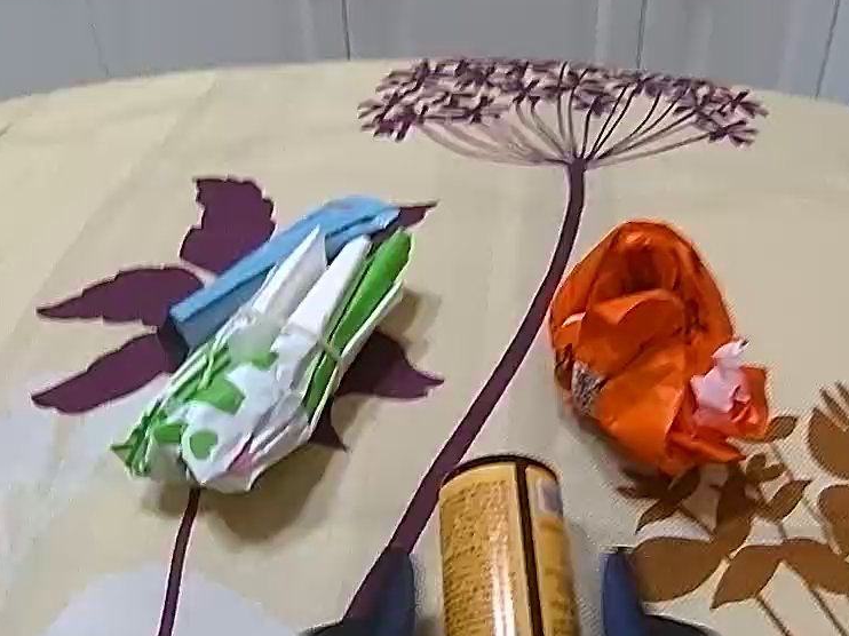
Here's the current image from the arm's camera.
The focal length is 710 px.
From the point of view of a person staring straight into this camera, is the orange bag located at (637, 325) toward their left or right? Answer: left
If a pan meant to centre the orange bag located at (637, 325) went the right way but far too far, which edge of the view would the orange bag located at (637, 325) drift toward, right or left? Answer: left
